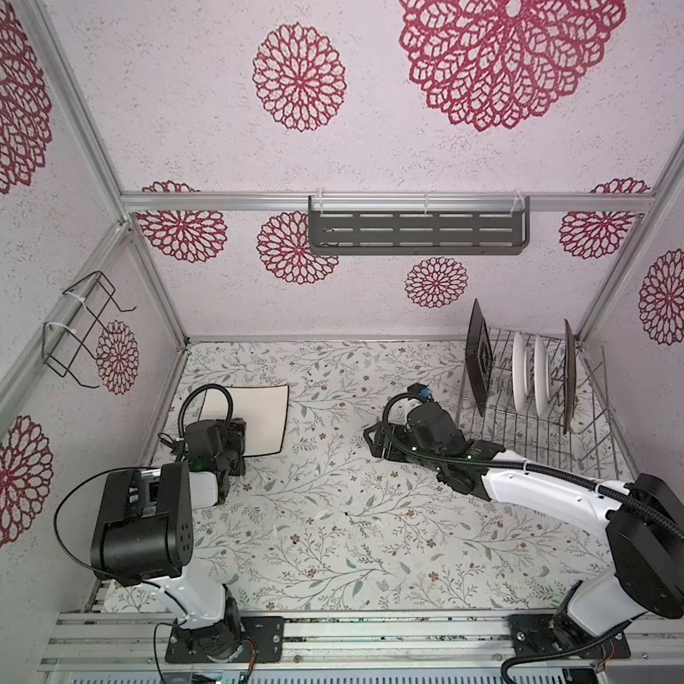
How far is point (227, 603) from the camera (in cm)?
67.1
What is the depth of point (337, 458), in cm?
99.6
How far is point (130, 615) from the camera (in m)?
0.792
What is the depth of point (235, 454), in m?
0.879
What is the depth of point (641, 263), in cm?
103.2
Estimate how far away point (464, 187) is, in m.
0.936
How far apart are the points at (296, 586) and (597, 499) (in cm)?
58.1
